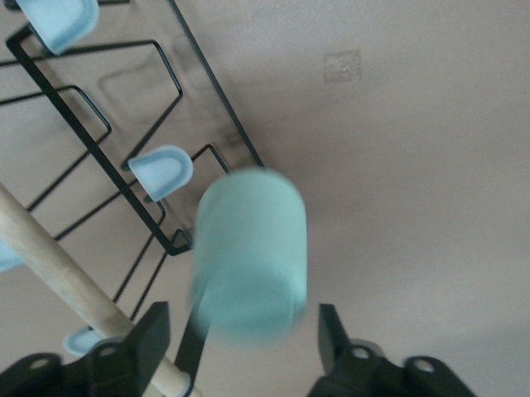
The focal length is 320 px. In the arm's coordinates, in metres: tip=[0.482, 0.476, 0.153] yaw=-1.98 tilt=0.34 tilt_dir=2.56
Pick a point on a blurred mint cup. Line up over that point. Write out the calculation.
Blurred mint cup: at (251, 249)
Spot straight below the gripper: (246, 315)
Error right in the image ≈ 0.003 m
Error up in the image ≈ 0.031 m
Image right, in the arm's axes = (cos(yaw), sin(yaw)) = (cos(-1.98), sin(-1.98)) = (-0.398, -0.917)
Image up, in the arm's axes = (-sin(yaw), cos(yaw)) = (0.917, -0.398)
Move = error right × image right + error up × image up = 0.003 × (-0.398, -0.917) + 0.031 × (0.917, -0.398) = (0.027, -0.015) m
Goal = tip + move = (0.482, 0.476) + (0.027, -0.015) = (0.509, 0.461) m
Length of the move = √(0.027² + (-0.015)²) = 0.031 m
Lined up already (within 0.02 m)? 0.031 ≥ 0.02, so no
